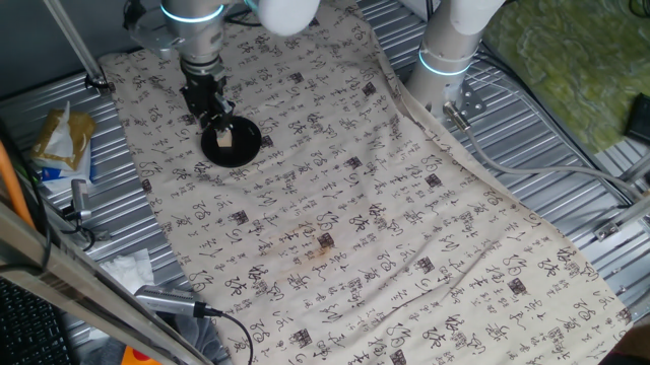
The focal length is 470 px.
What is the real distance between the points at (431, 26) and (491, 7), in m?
0.138
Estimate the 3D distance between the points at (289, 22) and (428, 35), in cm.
43.4
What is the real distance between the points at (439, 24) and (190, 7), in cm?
51.9
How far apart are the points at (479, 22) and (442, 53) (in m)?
0.106
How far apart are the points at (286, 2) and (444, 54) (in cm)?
46.9
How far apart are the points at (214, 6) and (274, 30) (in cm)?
12.1
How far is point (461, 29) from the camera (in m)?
0.959
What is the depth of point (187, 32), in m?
0.777
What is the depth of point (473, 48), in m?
1.024
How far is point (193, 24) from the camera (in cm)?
77.4
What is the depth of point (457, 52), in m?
1.016
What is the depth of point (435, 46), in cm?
102.8
